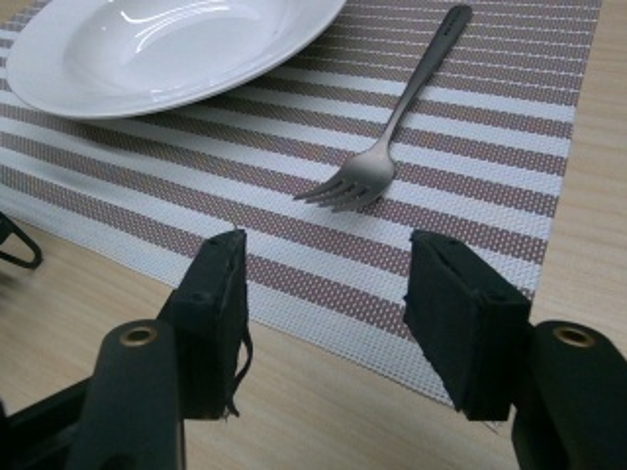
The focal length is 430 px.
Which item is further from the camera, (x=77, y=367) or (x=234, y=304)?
(x=77, y=367)

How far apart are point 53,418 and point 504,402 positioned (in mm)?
74

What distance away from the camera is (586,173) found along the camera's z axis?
177 millimetres

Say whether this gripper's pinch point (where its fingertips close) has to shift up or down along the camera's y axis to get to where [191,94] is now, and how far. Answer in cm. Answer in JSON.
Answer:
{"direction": "up", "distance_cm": 6.9}

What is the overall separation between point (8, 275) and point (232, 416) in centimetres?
13.0

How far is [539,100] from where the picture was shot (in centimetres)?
20.6

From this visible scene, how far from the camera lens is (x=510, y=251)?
16.0cm

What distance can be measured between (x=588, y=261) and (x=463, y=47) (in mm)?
142

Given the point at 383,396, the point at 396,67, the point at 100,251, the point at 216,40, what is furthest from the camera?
the point at 216,40

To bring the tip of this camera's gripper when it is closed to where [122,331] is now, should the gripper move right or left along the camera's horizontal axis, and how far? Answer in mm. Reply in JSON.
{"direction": "left", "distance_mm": 34}

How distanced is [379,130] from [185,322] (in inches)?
6.39

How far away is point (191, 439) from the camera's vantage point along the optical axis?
0.135 m

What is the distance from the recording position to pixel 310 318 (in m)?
0.155

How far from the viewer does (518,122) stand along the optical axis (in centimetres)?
19.9

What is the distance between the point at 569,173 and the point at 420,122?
6.7cm

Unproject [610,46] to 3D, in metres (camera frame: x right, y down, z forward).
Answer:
(0.150, -0.096, 0.223)

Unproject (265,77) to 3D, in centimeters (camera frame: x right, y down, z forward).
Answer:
(-2.9, -9.3, 25.0)

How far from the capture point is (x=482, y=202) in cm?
17.5

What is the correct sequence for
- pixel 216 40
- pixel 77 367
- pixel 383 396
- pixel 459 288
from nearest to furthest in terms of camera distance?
pixel 459 288
pixel 383 396
pixel 77 367
pixel 216 40

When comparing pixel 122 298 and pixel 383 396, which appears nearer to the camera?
pixel 383 396

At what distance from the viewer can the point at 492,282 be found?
0.076m

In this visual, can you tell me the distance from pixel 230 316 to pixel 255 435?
7.2 cm

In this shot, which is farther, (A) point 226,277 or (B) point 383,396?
(B) point 383,396

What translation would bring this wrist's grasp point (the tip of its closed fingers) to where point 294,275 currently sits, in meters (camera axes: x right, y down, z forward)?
(-0.010, 0.009, 0.054)

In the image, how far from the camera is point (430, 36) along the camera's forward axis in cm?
25.1

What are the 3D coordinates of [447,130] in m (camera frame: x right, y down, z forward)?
(0.063, -0.049, 0.202)

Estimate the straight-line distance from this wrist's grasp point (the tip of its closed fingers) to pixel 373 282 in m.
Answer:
0.052
